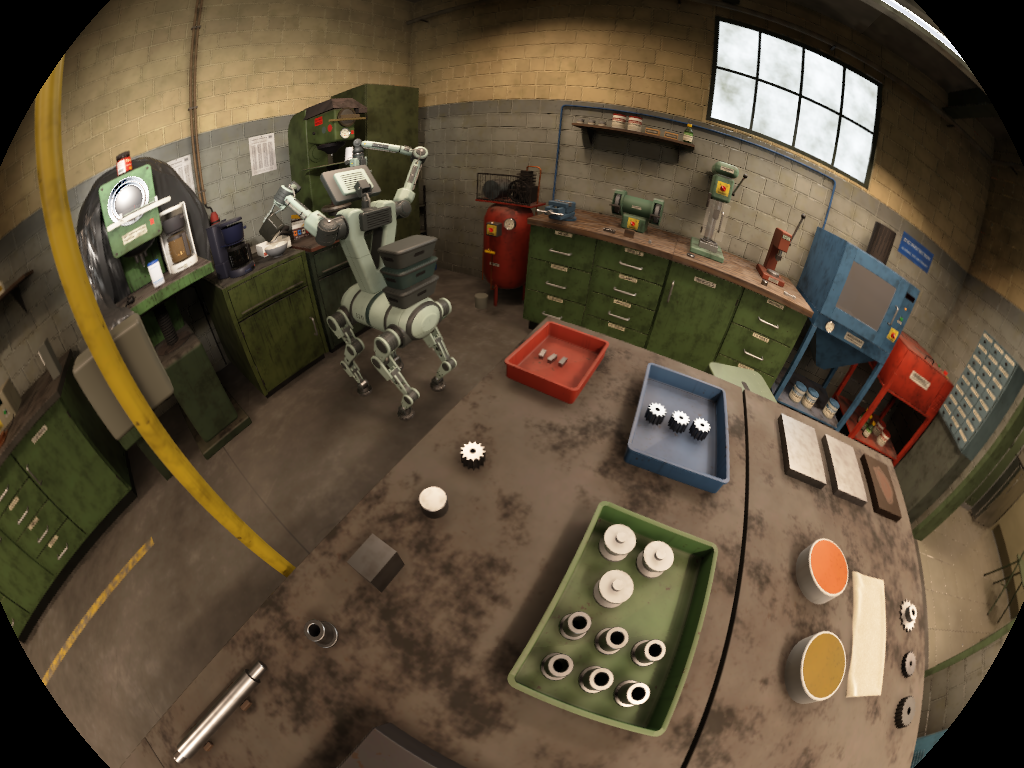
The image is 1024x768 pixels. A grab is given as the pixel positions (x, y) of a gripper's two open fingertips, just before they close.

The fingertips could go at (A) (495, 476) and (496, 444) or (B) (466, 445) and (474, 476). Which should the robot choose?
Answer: B

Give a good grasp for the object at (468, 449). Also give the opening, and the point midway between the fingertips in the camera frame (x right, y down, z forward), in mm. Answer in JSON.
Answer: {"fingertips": [[455, 460], [491, 459]], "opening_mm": 55, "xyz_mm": [-60, 118, 509]}

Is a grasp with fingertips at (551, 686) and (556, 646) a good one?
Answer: Yes

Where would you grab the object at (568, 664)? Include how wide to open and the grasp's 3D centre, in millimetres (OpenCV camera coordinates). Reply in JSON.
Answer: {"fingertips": [[551, 648], [559, 685]], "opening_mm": 47, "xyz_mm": [49, 315, 278]}

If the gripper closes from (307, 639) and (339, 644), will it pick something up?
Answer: Yes

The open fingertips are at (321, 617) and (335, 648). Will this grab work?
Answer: Yes

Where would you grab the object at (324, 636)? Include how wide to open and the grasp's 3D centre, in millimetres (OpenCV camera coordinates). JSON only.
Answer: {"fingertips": [[320, 651], [330, 618]], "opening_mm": 47, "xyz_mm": [-222, 298, 276]}

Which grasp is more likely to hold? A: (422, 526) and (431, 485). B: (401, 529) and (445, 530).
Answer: A

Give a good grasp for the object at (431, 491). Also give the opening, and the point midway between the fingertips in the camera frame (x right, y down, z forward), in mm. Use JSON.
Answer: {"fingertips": [[414, 510], [454, 501]], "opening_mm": 59, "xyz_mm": [-108, 171, 441]}

